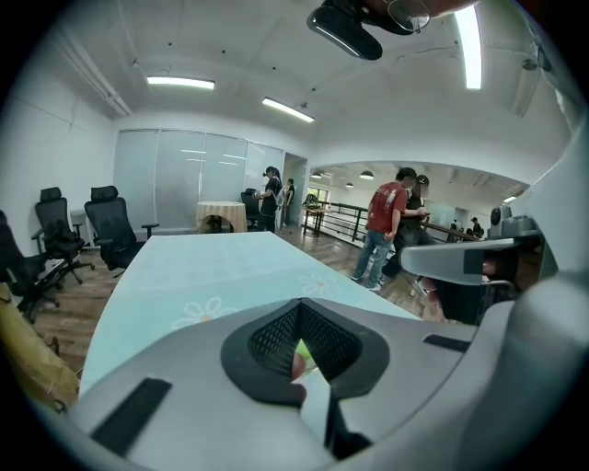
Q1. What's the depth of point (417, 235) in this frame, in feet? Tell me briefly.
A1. 4.3 ft or so.

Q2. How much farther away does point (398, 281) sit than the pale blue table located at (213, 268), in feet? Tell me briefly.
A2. Just about 4.3 ft.

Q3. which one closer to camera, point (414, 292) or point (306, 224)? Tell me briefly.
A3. Point (414, 292) is closer.

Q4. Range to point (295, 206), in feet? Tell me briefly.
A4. The camera is 14.9 ft from point (295, 206).

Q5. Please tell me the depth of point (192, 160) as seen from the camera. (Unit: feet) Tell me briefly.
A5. Roughly 7.8 ft from the viewpoint.

